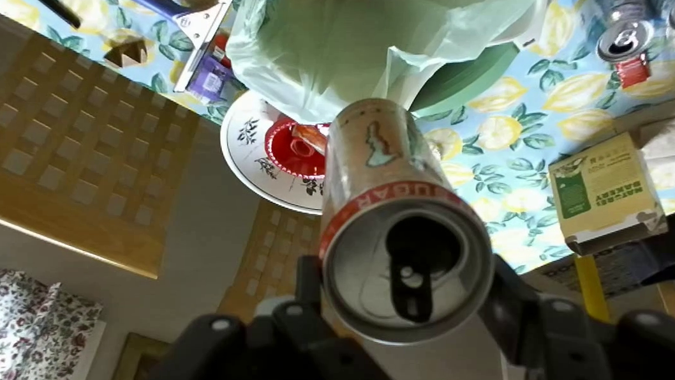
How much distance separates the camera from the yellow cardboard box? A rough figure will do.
Roughly 74 centimetres

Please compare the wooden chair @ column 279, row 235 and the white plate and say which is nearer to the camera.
The white plate

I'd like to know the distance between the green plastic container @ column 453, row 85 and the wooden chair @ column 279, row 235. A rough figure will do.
Roughly 79 centimetres

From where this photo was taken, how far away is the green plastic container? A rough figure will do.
Roughly 45 centimetres

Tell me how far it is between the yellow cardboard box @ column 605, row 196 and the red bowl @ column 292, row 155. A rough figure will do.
Roughly 52 centimetres

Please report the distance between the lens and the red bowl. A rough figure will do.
Roughly 85 centimetres

